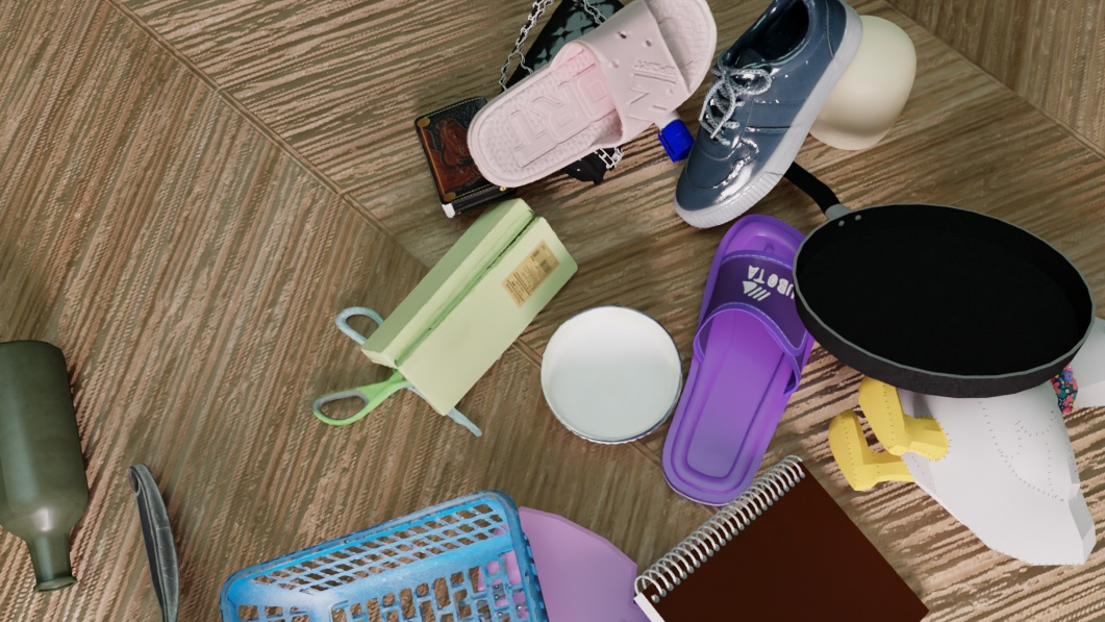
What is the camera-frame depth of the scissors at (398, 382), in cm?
84.5
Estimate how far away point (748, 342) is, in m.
0.771
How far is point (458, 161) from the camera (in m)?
0.863
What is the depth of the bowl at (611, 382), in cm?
81.7
